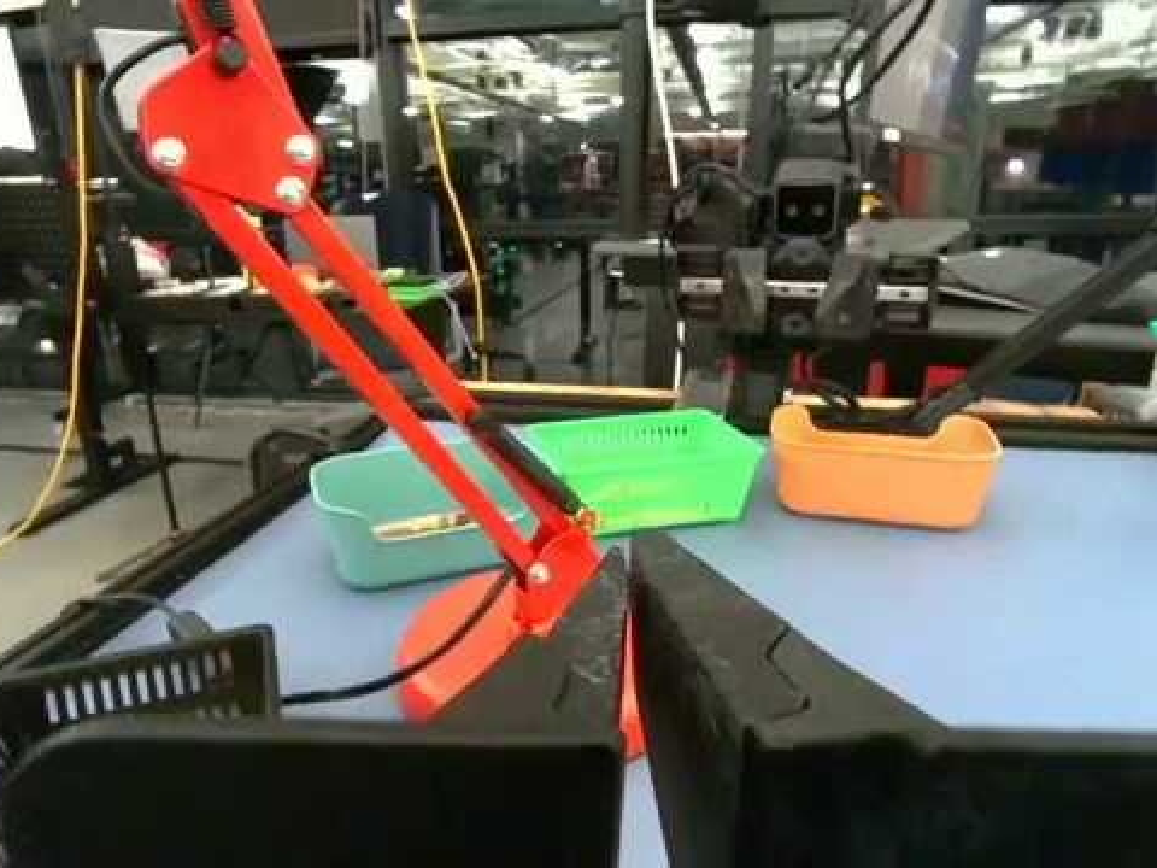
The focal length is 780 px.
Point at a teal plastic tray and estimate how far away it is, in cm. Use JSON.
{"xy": [374, 485], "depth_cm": 55.5}
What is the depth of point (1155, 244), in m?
0.64
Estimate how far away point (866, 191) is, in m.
0.56
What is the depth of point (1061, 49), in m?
2.90
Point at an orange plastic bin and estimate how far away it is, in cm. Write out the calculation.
Pixel: (871, 478)
Edge pixels: (774, 459), (990, 474)
Size in pixels = √((990 − 774)² + (474 − 459)²) = 217 px
Actual size ≈ 14.1 cm
Depth = focal length × actual size ÷ size in pixels = 780 × 14.1 ÷ 217 = 50.7 cm
